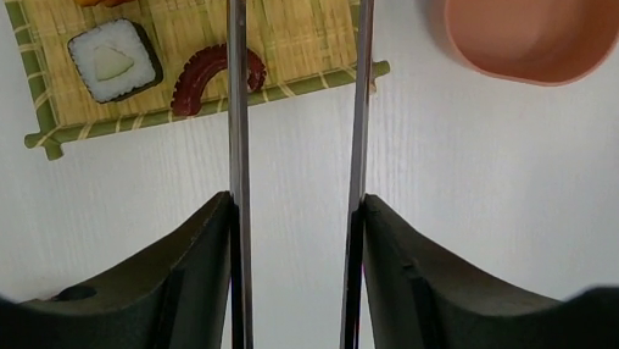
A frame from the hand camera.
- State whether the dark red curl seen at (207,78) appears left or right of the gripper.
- Left
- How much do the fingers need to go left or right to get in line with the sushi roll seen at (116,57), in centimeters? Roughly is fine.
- 11 cm to the left
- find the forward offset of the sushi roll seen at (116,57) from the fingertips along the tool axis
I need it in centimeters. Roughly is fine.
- About 13 cm
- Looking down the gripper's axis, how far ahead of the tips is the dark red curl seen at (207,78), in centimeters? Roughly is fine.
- About 14 cm
